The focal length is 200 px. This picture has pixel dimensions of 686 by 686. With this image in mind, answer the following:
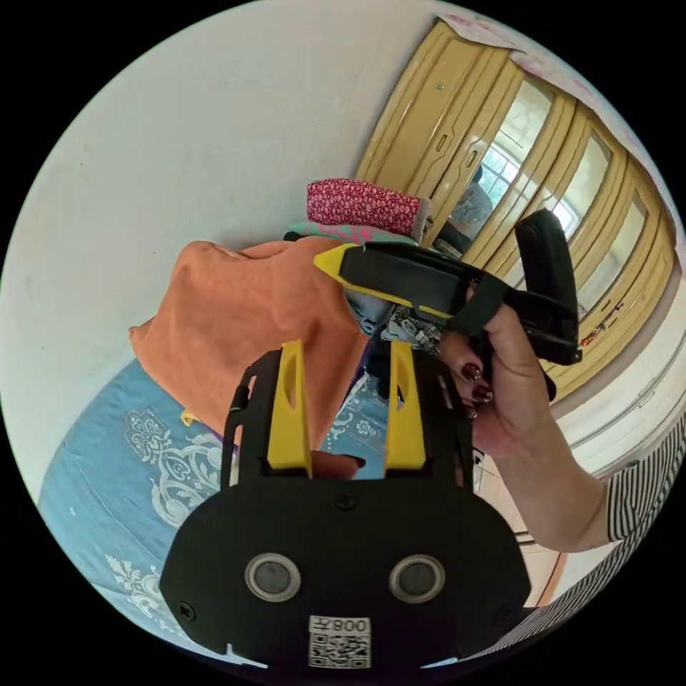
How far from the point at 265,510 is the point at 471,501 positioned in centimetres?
6.1

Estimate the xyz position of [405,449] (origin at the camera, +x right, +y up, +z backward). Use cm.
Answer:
(2.2, -3.7, -6.6)

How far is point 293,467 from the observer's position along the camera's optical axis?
62mm

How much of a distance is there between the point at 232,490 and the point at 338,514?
0.109 feet

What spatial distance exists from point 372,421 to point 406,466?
76.3 cm

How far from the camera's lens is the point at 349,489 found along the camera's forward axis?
0.162 ft

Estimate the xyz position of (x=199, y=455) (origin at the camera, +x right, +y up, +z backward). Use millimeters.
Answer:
(-465, -341, -484)

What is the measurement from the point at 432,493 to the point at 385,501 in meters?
0.014

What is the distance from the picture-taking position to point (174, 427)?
491 millimetres

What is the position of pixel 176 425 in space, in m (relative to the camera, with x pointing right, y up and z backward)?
(-0.568, -0.258, -0.498)

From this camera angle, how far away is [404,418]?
76 millimetres

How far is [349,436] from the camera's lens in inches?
27.71

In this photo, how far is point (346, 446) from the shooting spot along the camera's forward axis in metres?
0.678

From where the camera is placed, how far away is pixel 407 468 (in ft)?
0.200

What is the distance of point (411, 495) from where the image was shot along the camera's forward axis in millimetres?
47

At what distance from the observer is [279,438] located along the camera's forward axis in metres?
0.069
